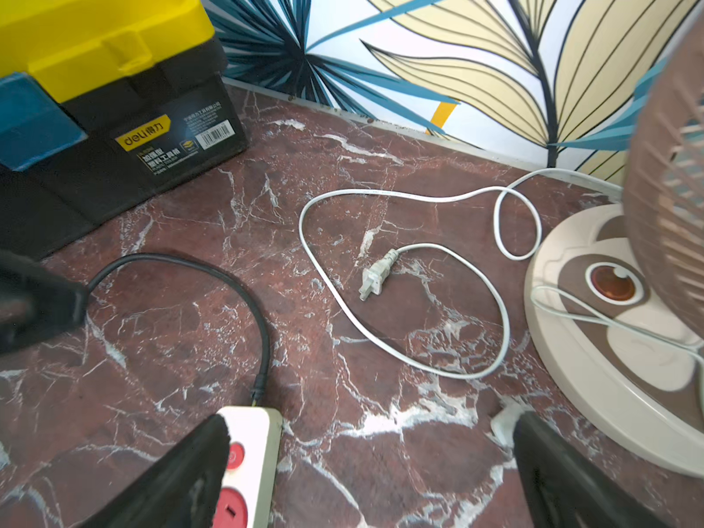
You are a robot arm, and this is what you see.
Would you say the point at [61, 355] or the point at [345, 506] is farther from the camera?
The point at [61, 355]
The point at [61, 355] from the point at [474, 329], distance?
15.7 inches
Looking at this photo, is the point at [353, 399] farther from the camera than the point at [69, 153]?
No
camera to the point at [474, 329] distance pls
10.5 inches
